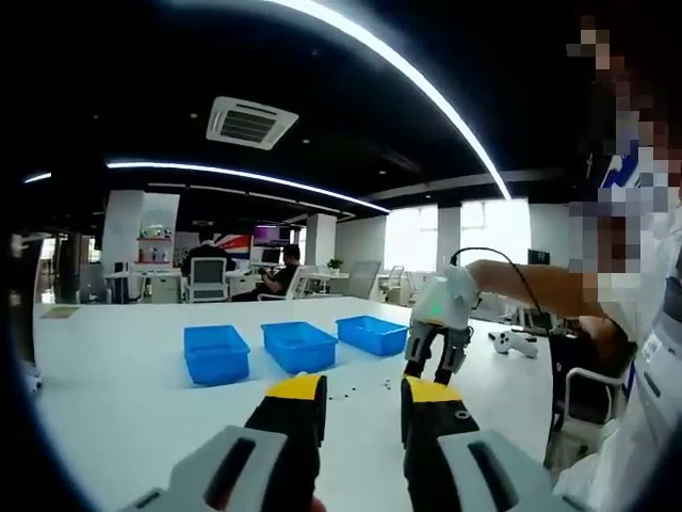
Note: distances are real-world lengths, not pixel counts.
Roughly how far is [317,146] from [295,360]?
321.6cm

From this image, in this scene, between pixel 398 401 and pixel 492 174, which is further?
pixel 492 174

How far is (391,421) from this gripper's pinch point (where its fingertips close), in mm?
204

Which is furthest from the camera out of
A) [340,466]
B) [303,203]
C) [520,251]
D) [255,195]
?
[303,203]

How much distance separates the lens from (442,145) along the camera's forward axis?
268.1 centimetres

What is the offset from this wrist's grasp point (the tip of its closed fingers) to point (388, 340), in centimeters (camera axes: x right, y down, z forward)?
(7.2, 10.1, 38.8)

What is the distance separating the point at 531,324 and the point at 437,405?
7.975ft

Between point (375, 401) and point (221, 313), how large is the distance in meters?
0.733

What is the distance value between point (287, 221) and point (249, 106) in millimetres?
4386

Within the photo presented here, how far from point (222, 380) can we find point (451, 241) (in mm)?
4896

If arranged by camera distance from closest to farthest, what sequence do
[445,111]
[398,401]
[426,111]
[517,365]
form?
[398,401], [517,365], [445,111], [426,111]

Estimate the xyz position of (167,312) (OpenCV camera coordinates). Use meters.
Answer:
(-0.750, 0.140, 0.642)

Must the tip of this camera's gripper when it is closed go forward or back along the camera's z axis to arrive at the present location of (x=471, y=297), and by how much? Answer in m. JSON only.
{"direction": "forward", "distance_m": 0.119}

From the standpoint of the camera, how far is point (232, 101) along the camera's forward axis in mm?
1387

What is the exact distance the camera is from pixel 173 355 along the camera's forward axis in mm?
340

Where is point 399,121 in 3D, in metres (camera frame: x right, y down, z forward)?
(0.484, -1.868, 2.227)

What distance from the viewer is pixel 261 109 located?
1609mm

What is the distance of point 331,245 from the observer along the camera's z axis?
19.190 feet

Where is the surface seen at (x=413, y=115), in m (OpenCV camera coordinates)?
(0.644, -1.875, 2.099)

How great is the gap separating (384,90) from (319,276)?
3.351 meters

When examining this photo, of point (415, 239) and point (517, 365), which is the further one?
point (415, 239)

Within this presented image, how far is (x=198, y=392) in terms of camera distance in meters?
0.255

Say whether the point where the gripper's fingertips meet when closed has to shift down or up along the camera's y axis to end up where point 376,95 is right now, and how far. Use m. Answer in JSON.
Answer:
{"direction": "up", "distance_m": 1.920}

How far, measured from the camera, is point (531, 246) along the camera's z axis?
3.431 m

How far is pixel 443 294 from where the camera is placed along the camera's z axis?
0.250m

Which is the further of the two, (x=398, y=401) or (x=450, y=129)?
(x=450, y=129)

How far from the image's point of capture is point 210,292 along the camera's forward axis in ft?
7.140
